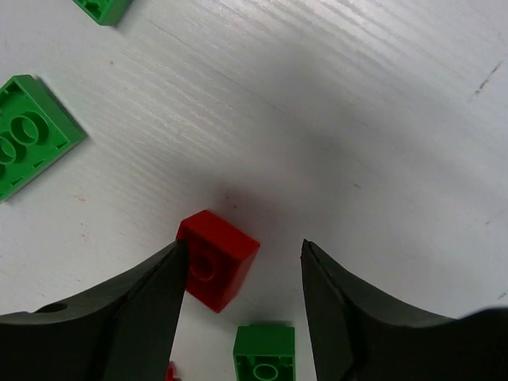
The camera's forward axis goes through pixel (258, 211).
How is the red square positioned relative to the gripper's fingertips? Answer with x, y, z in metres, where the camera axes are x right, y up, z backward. (-0.009, -0.001, 0.004)
